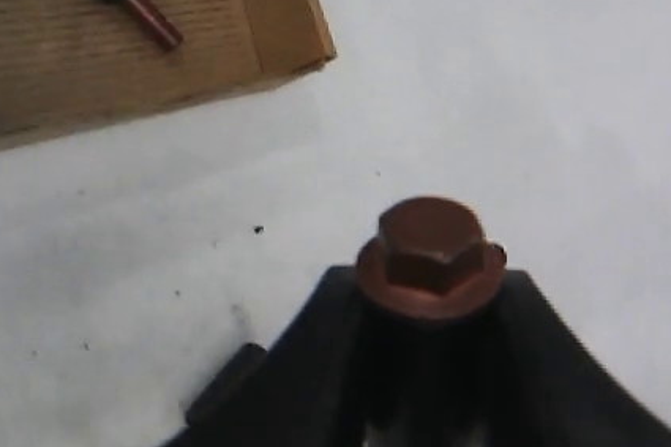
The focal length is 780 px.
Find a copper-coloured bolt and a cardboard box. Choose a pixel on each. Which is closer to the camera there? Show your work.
Copper-coloured bolt: at (430, 266), depth ≈ 9.8 cm
Cardboard box: at (24, 57), depth ≈ 26.8 cm
Depths: 9.8 < 26.8
Closer to the camera: copper-coloured bolt
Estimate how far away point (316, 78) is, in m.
0.355
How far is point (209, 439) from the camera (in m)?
0.071
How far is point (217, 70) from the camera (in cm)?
31.5
